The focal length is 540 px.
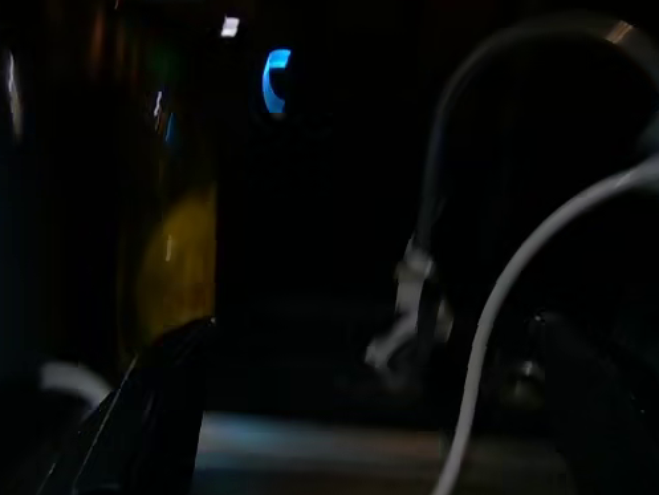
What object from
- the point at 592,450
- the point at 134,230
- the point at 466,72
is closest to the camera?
the point at 592,450

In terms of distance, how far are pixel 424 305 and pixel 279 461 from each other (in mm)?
156

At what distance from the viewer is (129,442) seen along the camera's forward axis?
64 mm

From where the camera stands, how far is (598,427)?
3.13 inches

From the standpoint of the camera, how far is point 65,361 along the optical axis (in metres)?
0.42

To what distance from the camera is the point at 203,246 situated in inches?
16.27

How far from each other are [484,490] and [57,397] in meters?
0.32

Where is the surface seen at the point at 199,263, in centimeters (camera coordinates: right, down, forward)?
(-10.1, 1.2, 41.6)

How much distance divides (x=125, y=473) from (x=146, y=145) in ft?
1.19

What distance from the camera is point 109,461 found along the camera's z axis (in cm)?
6.1

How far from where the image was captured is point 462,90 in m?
0.37

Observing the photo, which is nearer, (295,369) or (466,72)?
(466,72)

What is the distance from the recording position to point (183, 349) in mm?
82

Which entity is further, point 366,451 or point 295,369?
point 295,369

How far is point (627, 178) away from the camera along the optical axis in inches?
12.01

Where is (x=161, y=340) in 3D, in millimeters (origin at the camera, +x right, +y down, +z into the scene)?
(-27, 15, 86)

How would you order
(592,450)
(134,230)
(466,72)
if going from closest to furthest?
1. (592,450)
2. (466,72)
3. (134,230)

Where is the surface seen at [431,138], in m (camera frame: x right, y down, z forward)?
(0.076, -0.081, 0.395)

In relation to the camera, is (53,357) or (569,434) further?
(53,357)

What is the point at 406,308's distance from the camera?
16.00 inches

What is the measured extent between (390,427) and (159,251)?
0.23 m

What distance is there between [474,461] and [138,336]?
27.9 cm
